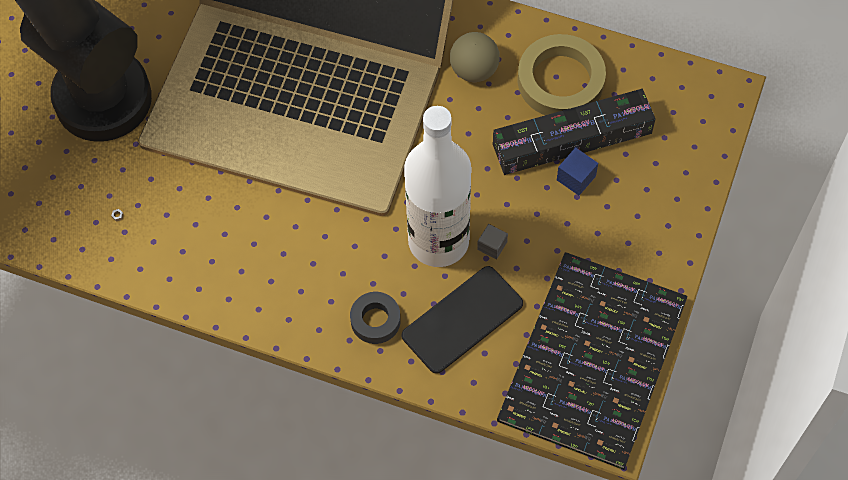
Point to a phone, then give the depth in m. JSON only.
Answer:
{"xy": [462, 319], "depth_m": 1.864}

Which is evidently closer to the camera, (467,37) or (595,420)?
(595,420)

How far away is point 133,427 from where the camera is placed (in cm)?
258.4

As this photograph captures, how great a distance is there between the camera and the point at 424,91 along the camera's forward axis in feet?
6.552

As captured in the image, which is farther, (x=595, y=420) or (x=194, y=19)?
(x=194, y=19)

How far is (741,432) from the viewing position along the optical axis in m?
2.227

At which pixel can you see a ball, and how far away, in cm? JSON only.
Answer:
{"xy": [474, 57], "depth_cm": 196.2}

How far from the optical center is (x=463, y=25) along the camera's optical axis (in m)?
2.054

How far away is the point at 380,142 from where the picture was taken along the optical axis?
196.5 cm

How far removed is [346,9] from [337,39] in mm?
46

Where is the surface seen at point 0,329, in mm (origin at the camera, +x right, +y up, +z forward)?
(-730, -154, 2664)

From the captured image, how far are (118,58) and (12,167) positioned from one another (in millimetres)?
222

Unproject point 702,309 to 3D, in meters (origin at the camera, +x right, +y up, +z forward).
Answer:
(0.480, -0.120, 2.662)

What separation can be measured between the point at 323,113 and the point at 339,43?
0.352 ft

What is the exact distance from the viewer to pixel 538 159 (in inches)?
76.59

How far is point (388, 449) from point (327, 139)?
0.763 meters

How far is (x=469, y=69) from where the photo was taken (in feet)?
6.461

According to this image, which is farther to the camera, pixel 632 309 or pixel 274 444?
pixel 274 444

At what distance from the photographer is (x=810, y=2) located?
2.928 m
